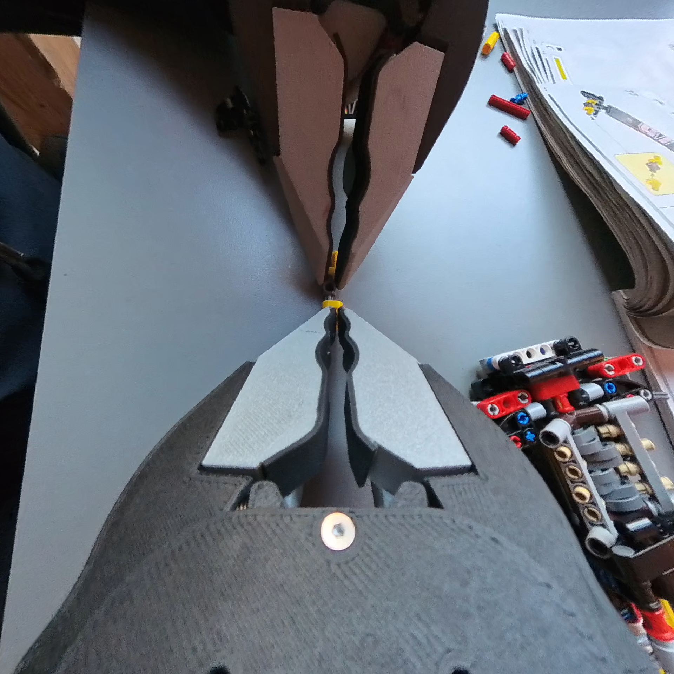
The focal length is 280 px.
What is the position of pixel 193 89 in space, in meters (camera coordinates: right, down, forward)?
(-0.098, -0.168, 0.192)

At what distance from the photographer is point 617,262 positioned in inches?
7.28

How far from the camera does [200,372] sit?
145 mm

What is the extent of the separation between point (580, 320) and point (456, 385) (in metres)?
0.091

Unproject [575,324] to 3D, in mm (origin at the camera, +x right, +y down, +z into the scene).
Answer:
(144, -8, 171)

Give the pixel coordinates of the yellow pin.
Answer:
(331, 303)

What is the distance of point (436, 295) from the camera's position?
16.8 cm

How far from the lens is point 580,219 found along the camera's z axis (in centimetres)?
19.2

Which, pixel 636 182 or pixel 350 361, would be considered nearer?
pixel 350 361

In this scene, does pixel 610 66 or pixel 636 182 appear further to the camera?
pixel 610 66

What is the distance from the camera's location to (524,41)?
22.2cm

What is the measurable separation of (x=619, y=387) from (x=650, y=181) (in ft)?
0.419

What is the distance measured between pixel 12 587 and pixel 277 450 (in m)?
0.149

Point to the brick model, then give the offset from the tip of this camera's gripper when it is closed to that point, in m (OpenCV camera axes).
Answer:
(569, 419), offset (0.103, 0.051, -0.027)

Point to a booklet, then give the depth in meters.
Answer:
(601, 109), 0.200 meters

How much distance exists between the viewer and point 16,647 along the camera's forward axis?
11.1 centimetres

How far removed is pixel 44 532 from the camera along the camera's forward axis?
12.2 cm

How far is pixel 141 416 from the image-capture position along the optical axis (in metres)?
0.137

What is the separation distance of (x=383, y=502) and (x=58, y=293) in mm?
196

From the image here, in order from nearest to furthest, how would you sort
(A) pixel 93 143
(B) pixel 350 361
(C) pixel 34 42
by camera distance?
1. (B) pixel 350 361
2. (A) pixel 93 143
3. (C) pixel 34 42
